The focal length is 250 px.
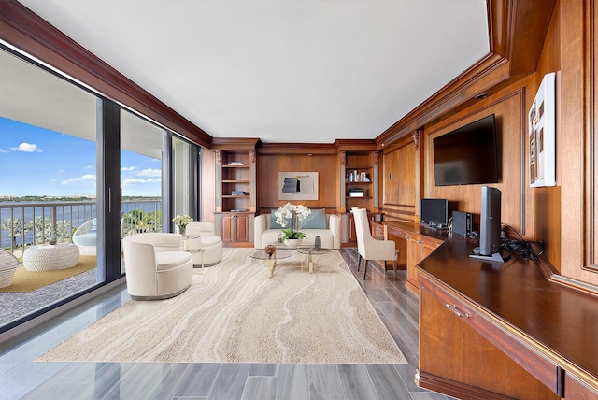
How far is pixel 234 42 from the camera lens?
207cm

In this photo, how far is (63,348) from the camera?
1.90 metres

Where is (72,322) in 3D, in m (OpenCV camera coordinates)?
(-2.07, 1.12, 2.27)

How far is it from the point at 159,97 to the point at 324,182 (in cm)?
400

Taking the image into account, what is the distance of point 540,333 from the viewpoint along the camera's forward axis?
720 mm

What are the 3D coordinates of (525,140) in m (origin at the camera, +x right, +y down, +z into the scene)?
(2.00, -0.52, 2.20)

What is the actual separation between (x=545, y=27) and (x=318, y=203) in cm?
497

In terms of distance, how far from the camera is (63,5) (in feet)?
5.62

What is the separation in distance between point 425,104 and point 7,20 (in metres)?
4.08

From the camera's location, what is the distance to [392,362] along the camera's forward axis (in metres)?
1.78

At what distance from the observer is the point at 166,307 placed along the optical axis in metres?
2.61

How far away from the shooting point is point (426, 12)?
173cm

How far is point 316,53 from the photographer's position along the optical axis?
7.29ft

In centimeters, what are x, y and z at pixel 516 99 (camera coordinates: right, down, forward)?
(200, -93, 230)

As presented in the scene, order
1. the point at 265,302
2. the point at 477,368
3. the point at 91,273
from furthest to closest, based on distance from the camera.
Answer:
the point at 91,273
the point at 265,302
the point at 477,368

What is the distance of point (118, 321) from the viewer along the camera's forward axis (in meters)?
2.31

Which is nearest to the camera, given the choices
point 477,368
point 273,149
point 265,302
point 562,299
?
point 562,299

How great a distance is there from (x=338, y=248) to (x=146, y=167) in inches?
164

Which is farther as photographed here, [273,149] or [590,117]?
[273,149]

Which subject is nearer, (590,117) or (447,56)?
(590,117)

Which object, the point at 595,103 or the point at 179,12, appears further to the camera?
the point at 179,12

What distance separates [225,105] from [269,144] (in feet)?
8.00

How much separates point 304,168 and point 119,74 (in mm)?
4204
